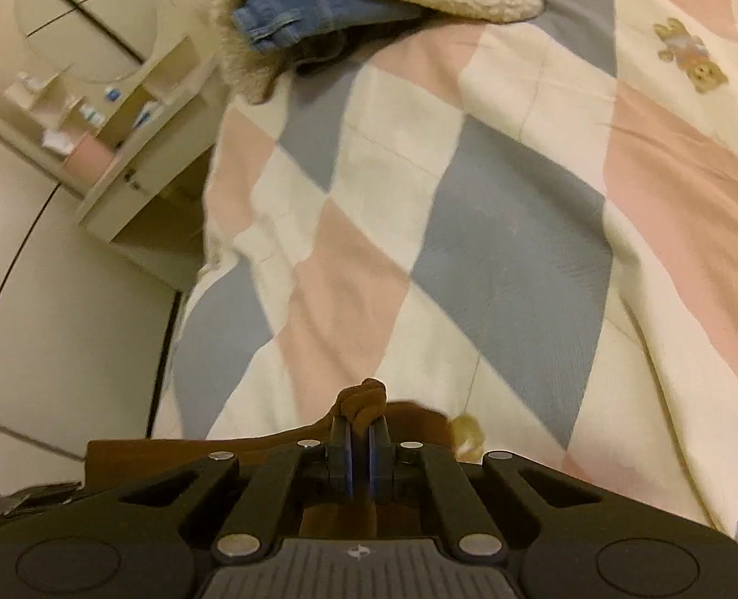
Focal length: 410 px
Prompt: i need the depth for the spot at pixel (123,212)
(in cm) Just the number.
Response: 91.8

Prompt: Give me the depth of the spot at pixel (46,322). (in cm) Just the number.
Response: 92.9

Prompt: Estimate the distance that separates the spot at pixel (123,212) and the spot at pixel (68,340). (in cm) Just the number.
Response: 43.6

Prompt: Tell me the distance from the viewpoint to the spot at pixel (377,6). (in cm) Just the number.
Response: 28.7

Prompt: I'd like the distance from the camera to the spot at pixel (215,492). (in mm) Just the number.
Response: 70

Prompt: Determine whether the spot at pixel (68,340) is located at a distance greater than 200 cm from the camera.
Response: Nope

